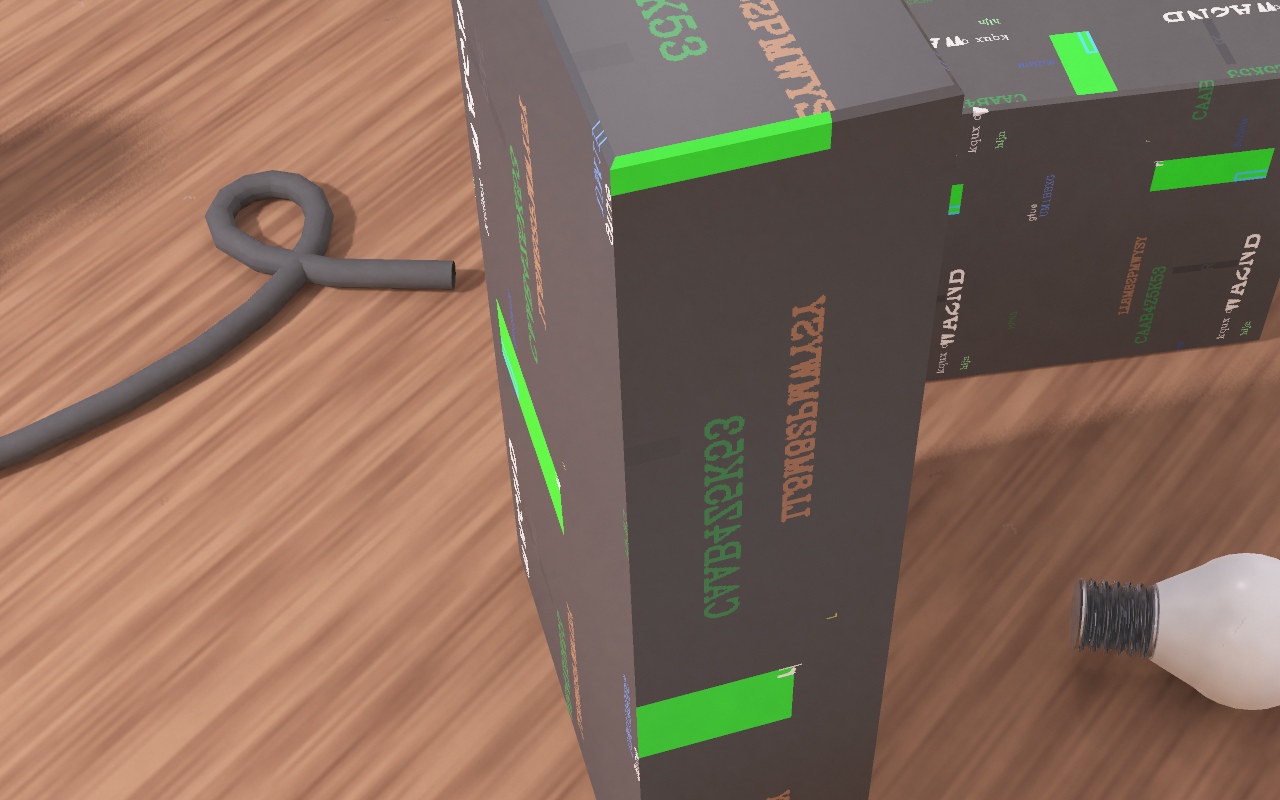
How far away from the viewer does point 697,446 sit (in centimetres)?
21.2

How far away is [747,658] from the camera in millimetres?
248

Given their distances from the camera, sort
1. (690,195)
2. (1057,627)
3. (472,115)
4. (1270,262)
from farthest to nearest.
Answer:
(1270,262)
(1057,627)
(472,115)
(690,195)

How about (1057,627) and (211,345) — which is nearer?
(1057,627)

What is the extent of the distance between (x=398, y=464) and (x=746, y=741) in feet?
0.469

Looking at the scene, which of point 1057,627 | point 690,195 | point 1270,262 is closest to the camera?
point 690,195

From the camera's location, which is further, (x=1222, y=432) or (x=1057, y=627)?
(x=1222, y=432)

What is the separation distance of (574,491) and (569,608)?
0.047 m

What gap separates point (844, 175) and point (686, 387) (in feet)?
0.103

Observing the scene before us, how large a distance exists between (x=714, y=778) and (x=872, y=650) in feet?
0.107

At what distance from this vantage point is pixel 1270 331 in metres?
0.405

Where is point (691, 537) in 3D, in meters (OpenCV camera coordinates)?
(0.006, 0.017, 0.224)

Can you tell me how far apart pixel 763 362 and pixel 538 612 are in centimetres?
16.3

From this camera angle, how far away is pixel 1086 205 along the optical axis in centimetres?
36.4

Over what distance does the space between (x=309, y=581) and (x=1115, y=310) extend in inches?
6.93

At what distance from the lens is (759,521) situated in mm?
226

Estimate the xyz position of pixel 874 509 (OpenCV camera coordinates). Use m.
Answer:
(0.029, 0.014, 0.231)

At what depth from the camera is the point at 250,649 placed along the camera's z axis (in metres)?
0.356

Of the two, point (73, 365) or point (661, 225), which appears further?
point (73, 365)

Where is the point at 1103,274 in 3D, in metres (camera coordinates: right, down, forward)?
(0.095, -0.026, 0.379)

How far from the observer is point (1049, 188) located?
359mm

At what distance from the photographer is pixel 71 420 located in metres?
0.389

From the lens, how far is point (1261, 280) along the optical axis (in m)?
0.388
